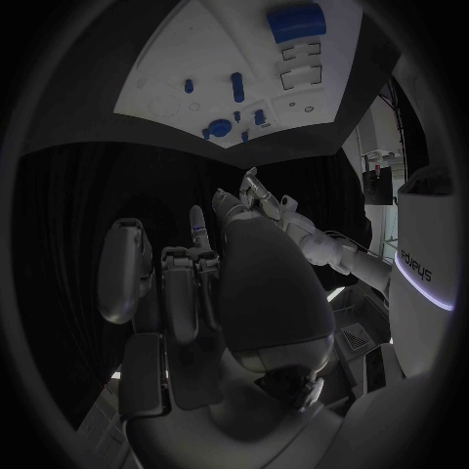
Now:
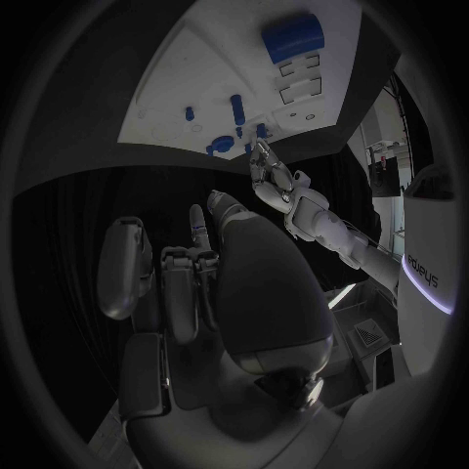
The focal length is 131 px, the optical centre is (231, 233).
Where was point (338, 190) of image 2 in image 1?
[331, 193]
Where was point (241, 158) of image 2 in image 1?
[237, 148]
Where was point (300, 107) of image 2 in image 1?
[299, 98]
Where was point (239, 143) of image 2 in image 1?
[237, 129]
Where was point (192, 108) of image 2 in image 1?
[192, 82]
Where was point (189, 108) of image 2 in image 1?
[188, 81]
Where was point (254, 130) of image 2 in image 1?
[252, 116]
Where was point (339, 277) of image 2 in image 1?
[328, 282]
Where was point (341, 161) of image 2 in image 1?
[336, 165]
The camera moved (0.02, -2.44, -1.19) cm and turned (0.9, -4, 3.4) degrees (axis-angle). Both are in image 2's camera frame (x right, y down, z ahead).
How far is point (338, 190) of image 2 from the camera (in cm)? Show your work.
Same point in image 1: (331, 193)
Lens distortion: too large to triangulate
Depth by eye ≈ 99.0 cm
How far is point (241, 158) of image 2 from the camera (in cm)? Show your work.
Same point in image 1: (237, 148)
Lens distortion: too large to triangulate
Depth by eye ≈ 50.2 cm
